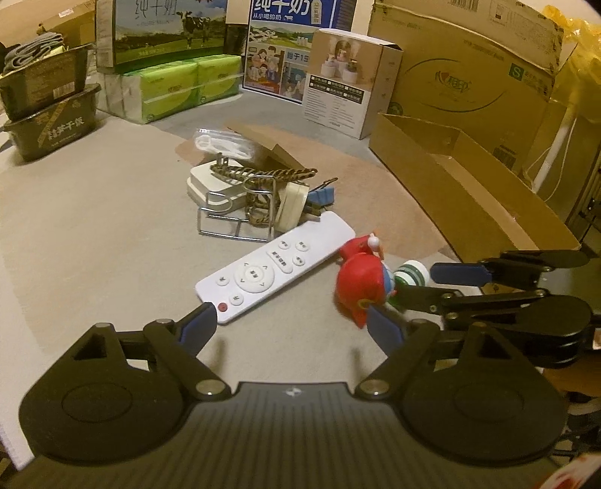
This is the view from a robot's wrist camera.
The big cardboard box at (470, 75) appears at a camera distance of 387 mm.
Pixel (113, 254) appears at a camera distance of 217 mm.
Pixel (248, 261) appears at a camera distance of 217 mm.
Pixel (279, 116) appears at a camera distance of 494 mm.
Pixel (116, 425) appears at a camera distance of 40 mm.
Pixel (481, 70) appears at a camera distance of 367 mm.
